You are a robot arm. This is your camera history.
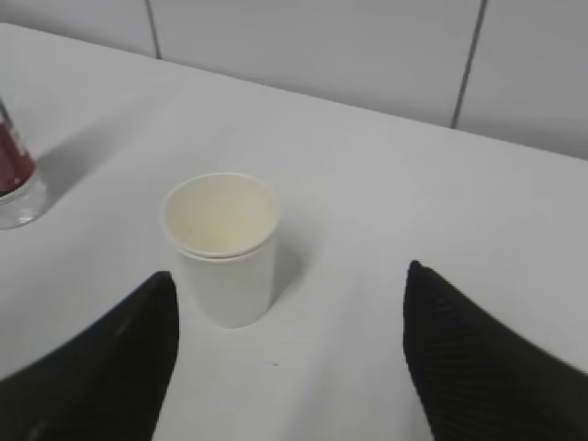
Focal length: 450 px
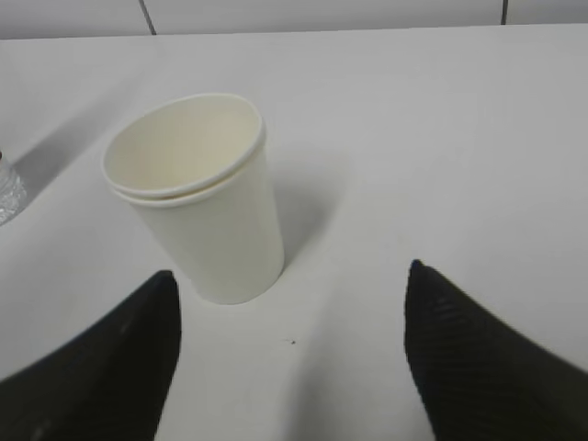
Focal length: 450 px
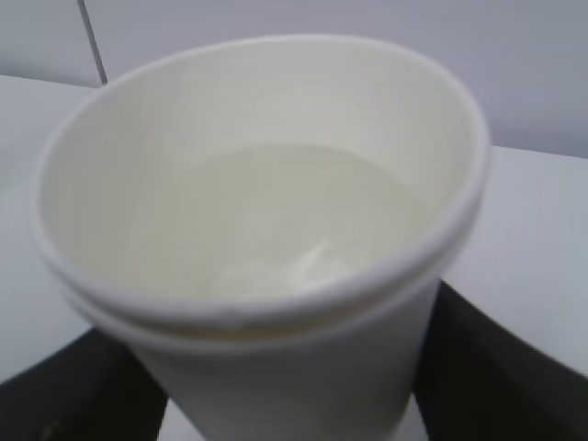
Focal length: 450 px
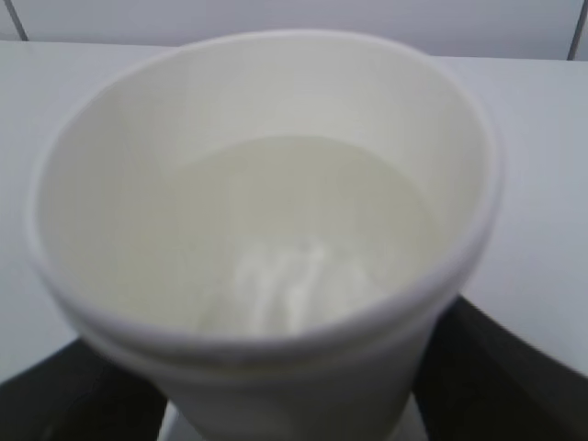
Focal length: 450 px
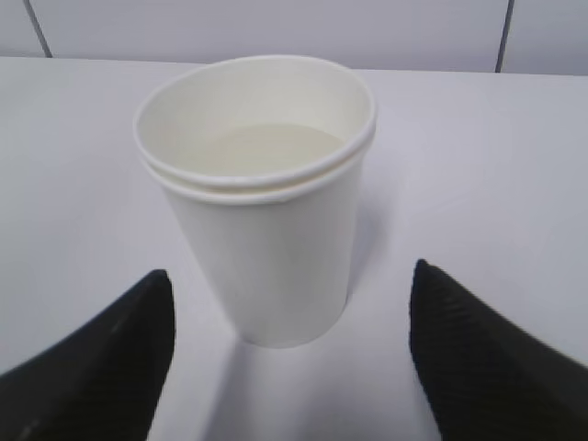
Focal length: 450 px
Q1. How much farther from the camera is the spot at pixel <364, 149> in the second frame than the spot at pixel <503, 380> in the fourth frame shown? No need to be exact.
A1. 246 mm

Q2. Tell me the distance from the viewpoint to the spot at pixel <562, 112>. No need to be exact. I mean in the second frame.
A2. around 302 mm

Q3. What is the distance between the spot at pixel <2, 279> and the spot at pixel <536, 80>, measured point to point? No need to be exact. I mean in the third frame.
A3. around 330 mm

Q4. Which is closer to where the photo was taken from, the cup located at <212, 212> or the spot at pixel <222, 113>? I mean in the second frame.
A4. the cup located at <212, 212>

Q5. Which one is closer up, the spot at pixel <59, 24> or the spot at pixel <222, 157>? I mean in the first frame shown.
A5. the spot at pixel <222, 157>

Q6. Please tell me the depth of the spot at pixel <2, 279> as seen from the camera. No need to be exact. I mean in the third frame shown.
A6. around 235 mm

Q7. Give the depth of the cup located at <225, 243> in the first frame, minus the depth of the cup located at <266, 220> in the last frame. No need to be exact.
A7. 195 mm

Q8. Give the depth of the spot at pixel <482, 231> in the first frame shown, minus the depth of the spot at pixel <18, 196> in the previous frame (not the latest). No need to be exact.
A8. 177 mm

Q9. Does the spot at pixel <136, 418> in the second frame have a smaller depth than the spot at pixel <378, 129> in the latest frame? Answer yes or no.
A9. yes

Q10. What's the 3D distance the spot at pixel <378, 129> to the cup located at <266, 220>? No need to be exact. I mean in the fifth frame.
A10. around 184 mm

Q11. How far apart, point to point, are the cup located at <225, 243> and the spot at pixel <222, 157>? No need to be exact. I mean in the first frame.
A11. around 171 mm

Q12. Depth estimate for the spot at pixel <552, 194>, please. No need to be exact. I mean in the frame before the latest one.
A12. around 184 mm

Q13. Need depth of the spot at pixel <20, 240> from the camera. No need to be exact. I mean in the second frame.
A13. around 321 mm

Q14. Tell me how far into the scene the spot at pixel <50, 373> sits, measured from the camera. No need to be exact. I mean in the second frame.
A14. around 73 mm

